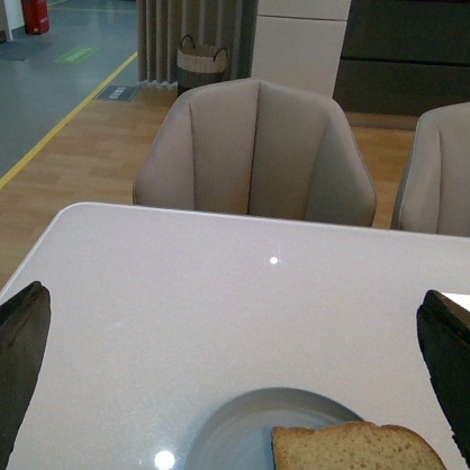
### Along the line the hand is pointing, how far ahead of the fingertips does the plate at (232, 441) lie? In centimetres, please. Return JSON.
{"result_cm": 17.7}

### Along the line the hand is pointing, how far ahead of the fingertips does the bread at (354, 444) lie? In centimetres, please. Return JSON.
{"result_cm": 15.4}

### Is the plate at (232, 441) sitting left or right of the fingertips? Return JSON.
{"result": "right"}

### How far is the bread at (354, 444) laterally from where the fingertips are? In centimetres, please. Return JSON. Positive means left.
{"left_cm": -13.6}

